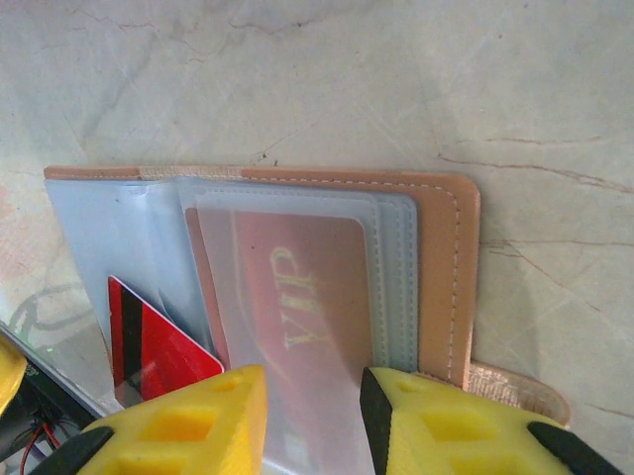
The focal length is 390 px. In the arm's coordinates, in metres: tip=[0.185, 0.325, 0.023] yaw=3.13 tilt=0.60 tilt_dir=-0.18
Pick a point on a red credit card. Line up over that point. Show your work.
Red credit card: pixel (157, 360)
Spot straight below the gripper: (332, 370)
Error right in the image ≈ -0.069 m
Error up in the image ≈ -0.023 m, ignoring height (the point only appears above the landing spot because of the viewpoint)
Image right, in the arm's axes = (cos(yaw), sin(yaw)) = (cos(3.13), sin(3.13)) = (-1.000, 0.012)
Image up, in the arm's axes = (-sin(yaw), cos(yaw)) = (-0.012, -1.000)
Move = error right × image right + error up × image up = -0.069 × (-1.000, 0.012) + (-0.023) × (-0.012, -1.000) = (0.069, 0.022) m
Target = tip + move = (0.185, 0.325) + (0.069, 0.022) = (0.254, 0.347) m
Length of the move = √(0.069² + 0.022²) = 0.072 m
Lined up to begin with (within 0.02 m)? 0.072 ≥ 0.02, so no
